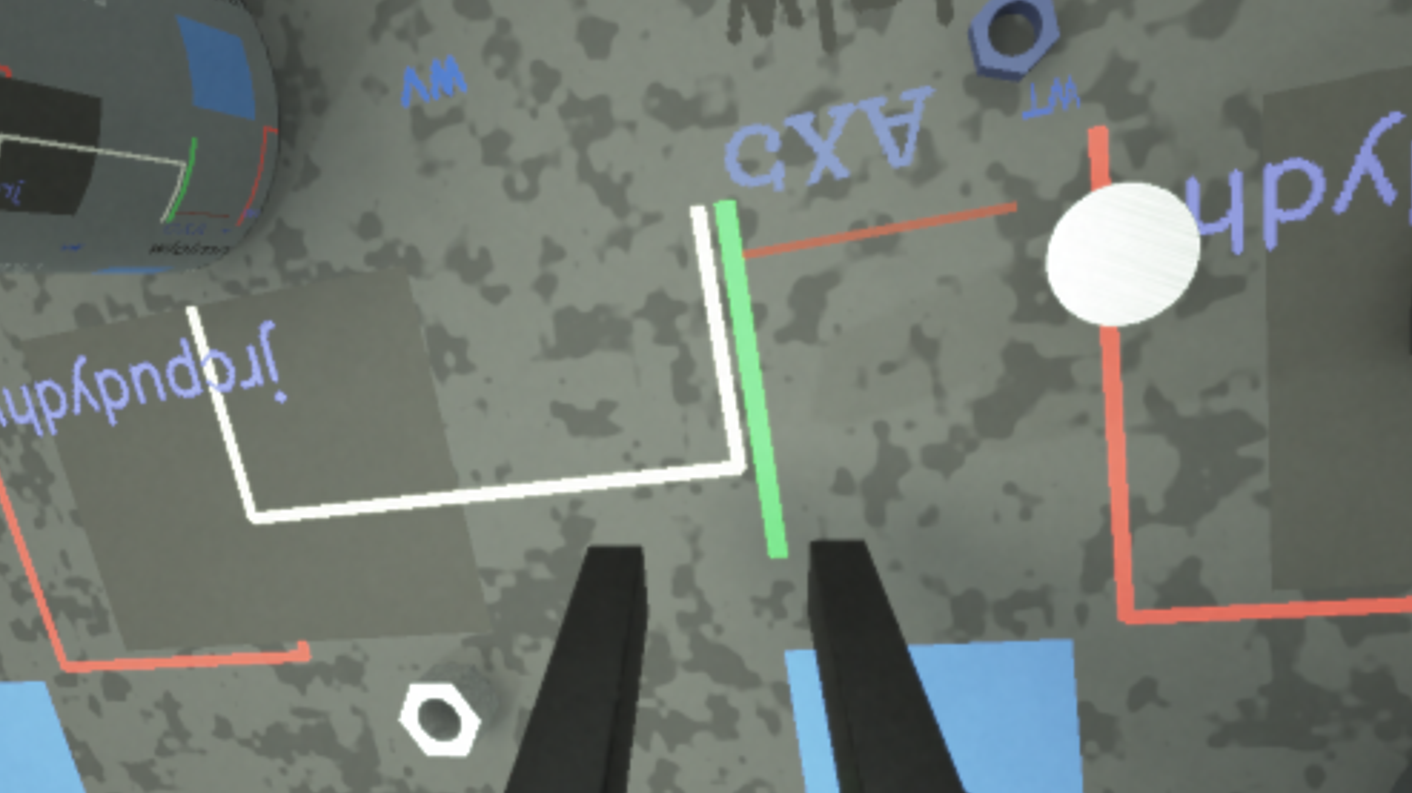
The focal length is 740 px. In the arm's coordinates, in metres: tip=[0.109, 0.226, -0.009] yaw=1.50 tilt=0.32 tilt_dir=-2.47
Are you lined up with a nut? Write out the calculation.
Nut: pixel (439, 719)
Going straight down, the gripper lands at: (765, 506)
Offset right in the picture ≈ -0.084 m
Offset up in the picture ≈ -0.060 m
Picture right, in the arm's axes = (cos(yaw), sin(yaw)) = (cos(1.50), sin(1.50)) = (0.071, 0.997)
Picture up, in the arm's axes = (-sin(yaw), cos(yaw)) = (-0.997, 0.071)
Move = offset right · picture right + offset up · picture up = -0.084 · (0.071, 0.997) + (-0.060) · (-0.997, 0.071) = (0.054, -0.088) m
New position = tip + move = (0.109, 0.226) + (0.054, -0.088) = (0.163, 0.138) m
Distance to move = √(0.054² + (-0.088)²) = 0.103 m
Lined up (within 0.02 m)? 0.103 ≥ 0.02, so no
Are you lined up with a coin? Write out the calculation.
Coin: pixel (1124, 253)
Going straight down, the gripper lands at: (765, 506)
Offset right in the picture ≈ 0.066 m
Offset up in the picture ≈ 0.051 m
Picture right, in the arm's axes = (cos(yaw), sin(yaw)) = (cos(1.50), sin(1.50)) = (0.071, 0.997)
Picture up, in the arm's axes = (-sin(yaw), cos(yaw)) = (-0.997, 0.071)
Move = offset right · picture right + offset up · picture up = 0.066 · (0.071, 0.997) + 0.051 · (-0.997, 0.071) = (-0.046, 0.069) m
New position = tip + move = (0.109, 0.226) + (-0.046, 0.069) = (0.063, 0.295) m
Distance to move = √((-0.046)² + 0.069²) = 0.083 m
Lined up (within 0.02 m)? 0.083 ≥ 0.02, so no
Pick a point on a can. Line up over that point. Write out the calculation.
Can: pixel (27, 104)
Going straight down, the gripper lands at: (765, 506)
Offset right in the picture ≈ -0.108 m
Offset up in the picture ≈ 0.078 m
Picture right, in the arm's axes = (cos(yaw), sin(yaw)) = (cos(1.50), sin(1.50)) = (0.071, 0.997)
Picture up, in the arm's axes = (-sin(yaw), cos(yaw)) = (-0.997, 0.071)
Move = offset right · picture right + offset up · picture up = -0.108 · (0.071, 0.997) + 0.078 · (-0.997, 0.071) = (-0.085, -0.102) m
New position = tip + move = (0.109, 0.226) + (-0.085, -0.102) = (0.024, 0.124) m
Distance to move = √((-0.085)² + (-0.102)²) = 0.133 m
Already lined up (within 0.02 m)? 0.133 ≥ 0.02, so no
